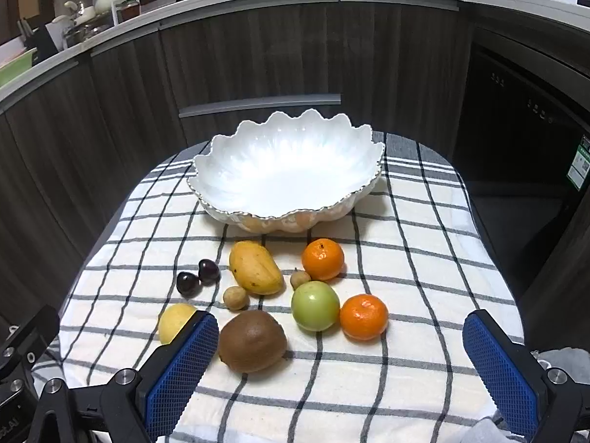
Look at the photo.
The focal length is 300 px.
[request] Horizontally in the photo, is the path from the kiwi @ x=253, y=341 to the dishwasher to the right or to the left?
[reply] Right.
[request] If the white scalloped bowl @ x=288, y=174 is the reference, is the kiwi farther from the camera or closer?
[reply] Closer.
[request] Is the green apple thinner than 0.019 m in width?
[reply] No.
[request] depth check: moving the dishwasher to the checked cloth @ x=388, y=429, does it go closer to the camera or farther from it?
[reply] Closer.
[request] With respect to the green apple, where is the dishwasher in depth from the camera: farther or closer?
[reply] Farther.
